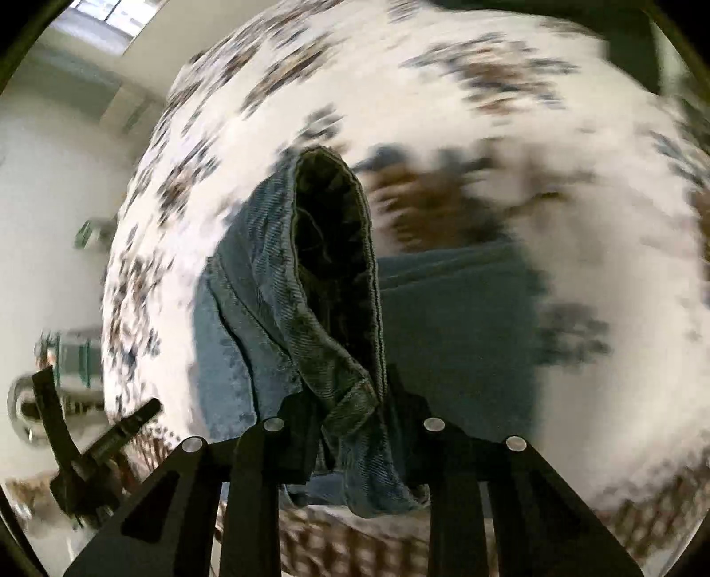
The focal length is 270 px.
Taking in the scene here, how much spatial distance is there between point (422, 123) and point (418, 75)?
4.74 inches

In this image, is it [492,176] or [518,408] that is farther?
[492,176]

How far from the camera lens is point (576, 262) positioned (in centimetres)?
18.0

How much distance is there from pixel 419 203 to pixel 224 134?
0.51 meters

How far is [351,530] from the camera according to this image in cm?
21.8

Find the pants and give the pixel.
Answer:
(329, 284)

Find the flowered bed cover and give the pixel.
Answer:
(577, 187)

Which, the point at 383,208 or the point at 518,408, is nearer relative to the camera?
the point at 518,408

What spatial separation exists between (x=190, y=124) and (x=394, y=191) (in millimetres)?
832

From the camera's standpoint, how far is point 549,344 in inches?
6.99

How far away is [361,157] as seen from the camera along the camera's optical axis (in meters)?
0.29

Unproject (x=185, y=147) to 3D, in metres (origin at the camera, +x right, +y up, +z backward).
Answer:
(-0.505, 0.461, -0.579)

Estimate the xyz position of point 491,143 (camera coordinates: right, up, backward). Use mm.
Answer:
(146, 174, -228)

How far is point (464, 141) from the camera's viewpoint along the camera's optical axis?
24.2 centimetres

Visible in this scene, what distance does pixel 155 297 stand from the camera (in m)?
0.47

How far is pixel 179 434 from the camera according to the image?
37.0 cm

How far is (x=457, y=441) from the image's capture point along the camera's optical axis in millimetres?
64

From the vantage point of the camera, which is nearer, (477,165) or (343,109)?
(477,165)

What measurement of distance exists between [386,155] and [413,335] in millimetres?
212
